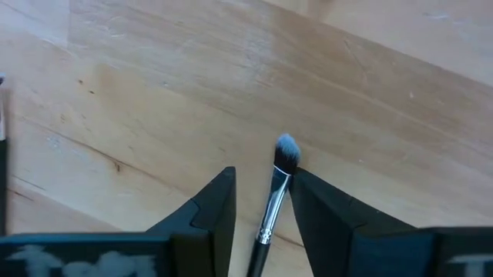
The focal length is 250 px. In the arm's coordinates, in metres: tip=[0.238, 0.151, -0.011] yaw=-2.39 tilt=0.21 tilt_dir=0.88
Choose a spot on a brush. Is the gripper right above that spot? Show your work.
Brush: pixel (288, 153)
Going straight down, the gripper lands at: (270, 172)
Offset right in the picture: about 0.007 m
Offset up in the picture: about 0.010 m
Picture right, in the arm's axes = (cos(yaw), sin(yaw)) = (cos(-2.39), sin(-2.39)) = (-0.731, -0.683)
Picture up, in the arm's axes = (-sin(yaw), cos(yaw)) = (0.683, -0.731)
Move = offset right * picture right + offset up * picture up = 0.007 * (-0.731, -0.683) + 0.010 * (0.683, -0.731) = (0.002, -0.012) m
Target = tip + move = (0.238, 0.151) + (0.002, -0.012) = (0.240, 0.139) m
Length of the move = sqrt(0.002^2 + (-0.012)^2) = 0.012 m
Lined up (within 0.02 m)? 0.012 < 0.02, so yes
